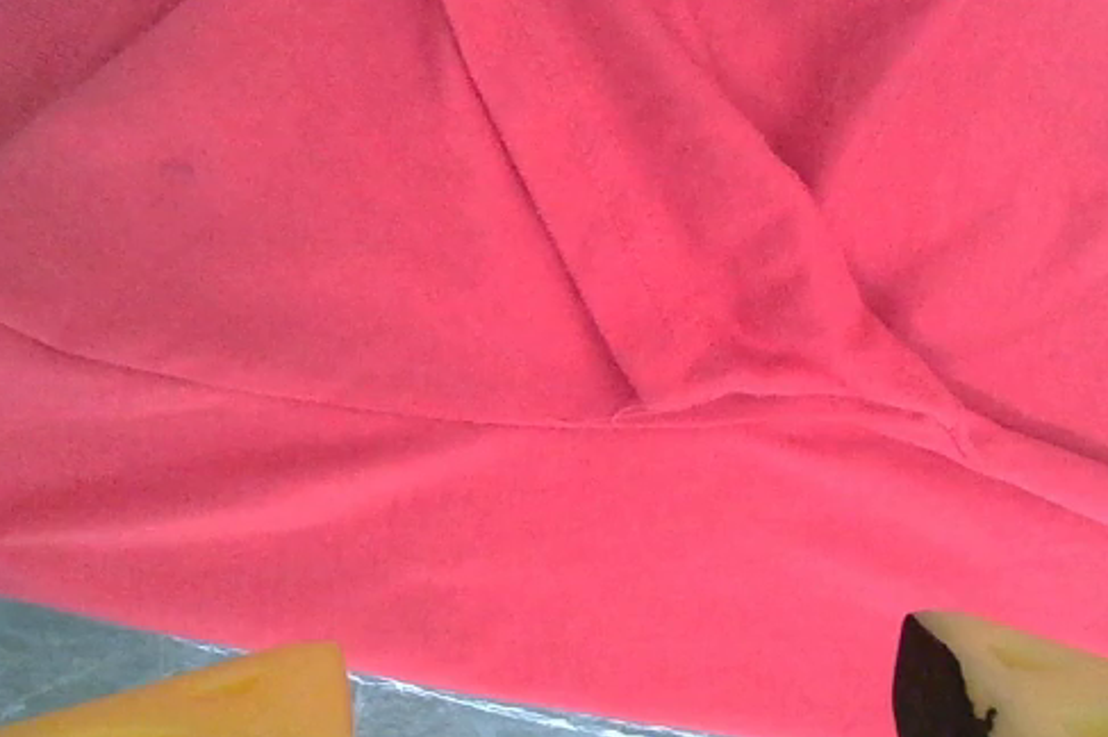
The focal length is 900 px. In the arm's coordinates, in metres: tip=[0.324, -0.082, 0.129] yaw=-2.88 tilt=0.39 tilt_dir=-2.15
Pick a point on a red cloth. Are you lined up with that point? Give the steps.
Red cloth: at (576, 244)
Where the gripper would land: (473, 390)
Error right in the picture ≈ 0.024 m
Error up in the picture ≈ 0.032 m
Picture right, in the arm's axes = (cos(yaw), sin(yaw)) = (cos(-2.88), sin(-2.88)) = (-0.966, -0.259)
Picture up, in the arm's axes = (-sin(yaw), cos(yaw)) = (0.259, -0.966)
Move = error right × picture right + error up × picture up = 0.024 × (-0.966, -0.259) + 0.032 × (0.259, -0.966) = (-0.015, -0.037) m
Goal = tip + move = (0.324, -0.082) + (-0.015, -0.037) = (0.309, -0.119) m
Length of the move = √((-0.015)² + (-0.037)²) = 0.040 m
Lined up (within 0.02 m)? 0.040 ≥ 0.02, so no
